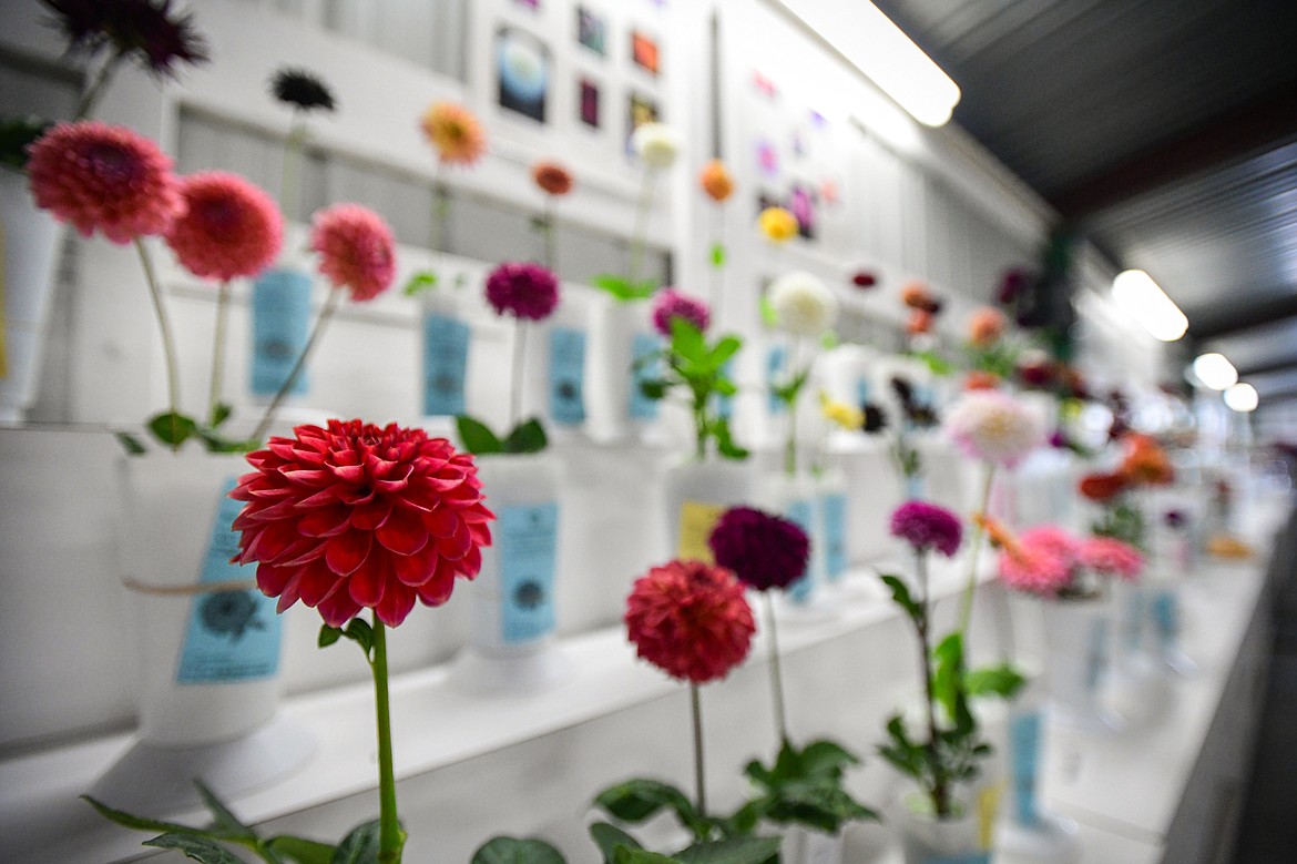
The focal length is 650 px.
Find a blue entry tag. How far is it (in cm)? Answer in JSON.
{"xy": [230, 616], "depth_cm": 38.8}
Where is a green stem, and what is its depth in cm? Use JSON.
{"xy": [386, 754], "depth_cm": 27.5}
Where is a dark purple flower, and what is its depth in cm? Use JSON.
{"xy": [761, 548], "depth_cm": 43.1}
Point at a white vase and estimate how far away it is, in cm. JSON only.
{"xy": [196, 641], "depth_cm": 38.1}
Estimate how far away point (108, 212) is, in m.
0.365
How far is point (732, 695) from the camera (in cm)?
60.3
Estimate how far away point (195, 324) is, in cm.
53.6
